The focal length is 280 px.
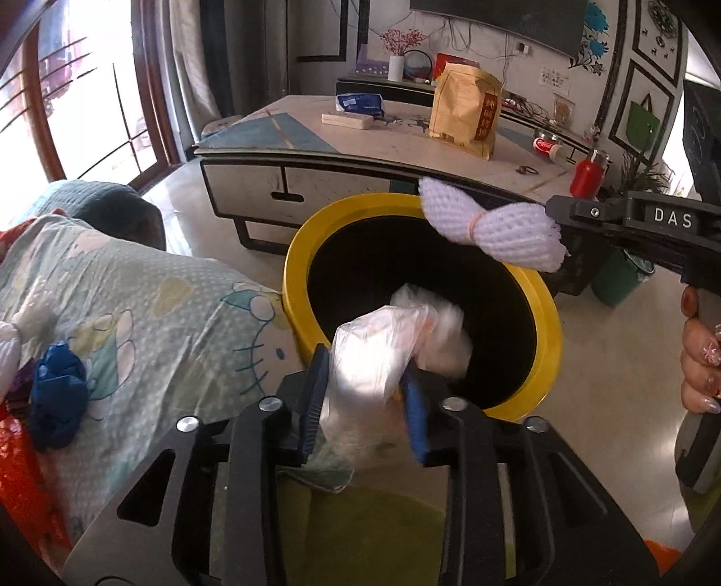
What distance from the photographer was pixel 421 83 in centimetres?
152.7

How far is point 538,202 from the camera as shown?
1.794 feet

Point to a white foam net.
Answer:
(477, 221)

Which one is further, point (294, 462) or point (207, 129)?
point (207, 129)

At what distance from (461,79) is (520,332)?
666mm

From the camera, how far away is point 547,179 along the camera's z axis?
0.647m

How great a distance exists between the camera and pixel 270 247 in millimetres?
978

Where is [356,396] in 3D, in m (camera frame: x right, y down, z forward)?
(-0.002, 0.042, 0.101)

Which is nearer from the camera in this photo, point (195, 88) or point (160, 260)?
point (160, 260)

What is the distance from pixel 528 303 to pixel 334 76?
2318mm

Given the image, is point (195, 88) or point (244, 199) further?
point (195, 88)

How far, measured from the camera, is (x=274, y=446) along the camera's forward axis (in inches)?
2.51

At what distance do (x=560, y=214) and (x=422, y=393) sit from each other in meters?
0.142

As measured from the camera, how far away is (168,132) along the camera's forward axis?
1.354 meters

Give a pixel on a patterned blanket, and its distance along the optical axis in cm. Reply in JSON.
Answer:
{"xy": [134, 293], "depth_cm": 15.2}

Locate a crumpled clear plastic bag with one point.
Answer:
[373,355]

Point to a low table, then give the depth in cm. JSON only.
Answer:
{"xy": [405, 153], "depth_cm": 63.2}

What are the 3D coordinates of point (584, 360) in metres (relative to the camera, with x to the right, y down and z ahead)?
(0.831, 0.272, 0.759)

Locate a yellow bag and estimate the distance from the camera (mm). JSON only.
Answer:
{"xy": [464, 107], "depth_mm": 584}

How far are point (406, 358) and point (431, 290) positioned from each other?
0.954ft

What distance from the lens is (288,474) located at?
20.2cm

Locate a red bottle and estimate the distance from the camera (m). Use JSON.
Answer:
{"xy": [586, 176], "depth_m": 0.542}

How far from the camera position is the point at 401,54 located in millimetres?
1426
